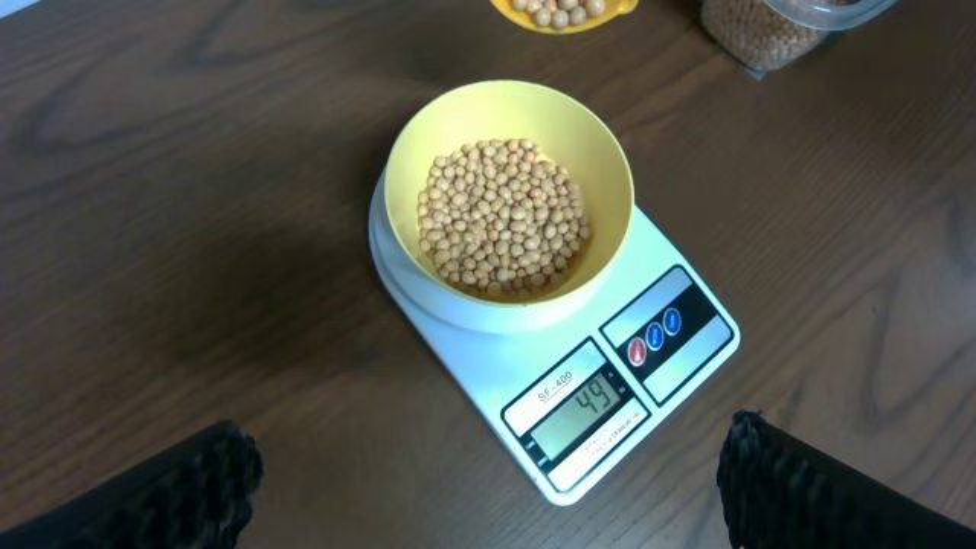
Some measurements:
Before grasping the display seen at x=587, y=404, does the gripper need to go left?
No

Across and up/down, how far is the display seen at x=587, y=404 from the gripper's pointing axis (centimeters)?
Right by 5 centimeters, then down by 11 centimeters

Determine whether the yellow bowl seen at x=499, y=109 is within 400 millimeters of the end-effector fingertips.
Yes

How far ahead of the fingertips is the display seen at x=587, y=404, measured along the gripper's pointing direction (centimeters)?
14 centimeters

